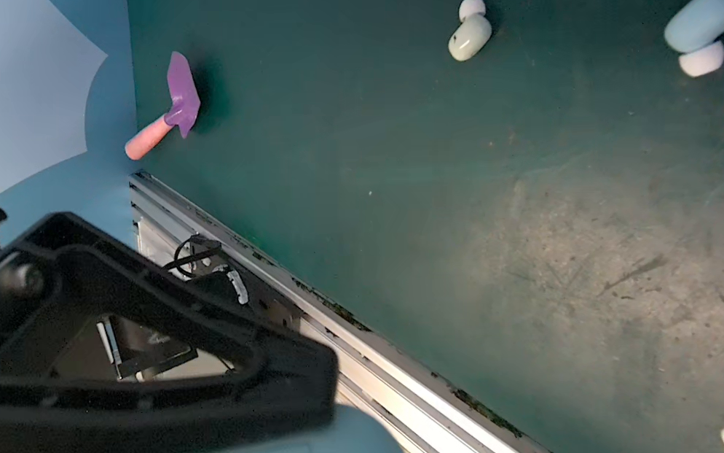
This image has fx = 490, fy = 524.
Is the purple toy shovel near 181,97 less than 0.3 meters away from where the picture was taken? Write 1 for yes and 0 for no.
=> 0
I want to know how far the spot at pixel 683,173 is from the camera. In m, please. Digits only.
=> 0.229
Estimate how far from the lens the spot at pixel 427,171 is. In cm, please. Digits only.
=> 31.1
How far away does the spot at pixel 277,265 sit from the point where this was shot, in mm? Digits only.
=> 439
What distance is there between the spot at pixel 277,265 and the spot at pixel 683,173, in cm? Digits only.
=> 29.4
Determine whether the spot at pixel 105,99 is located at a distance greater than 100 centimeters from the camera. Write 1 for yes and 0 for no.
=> 0
